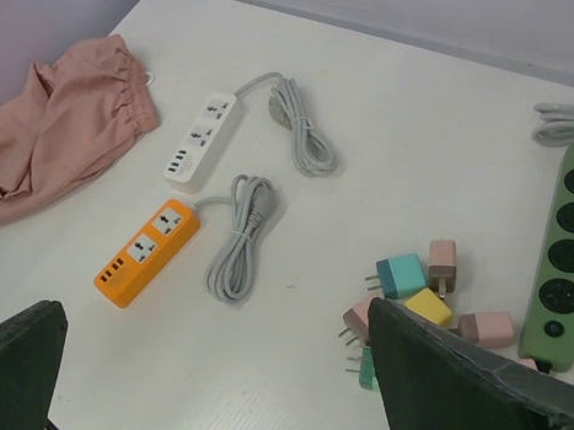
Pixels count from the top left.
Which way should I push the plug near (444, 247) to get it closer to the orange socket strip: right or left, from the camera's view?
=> left
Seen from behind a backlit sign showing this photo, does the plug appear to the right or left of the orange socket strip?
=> left
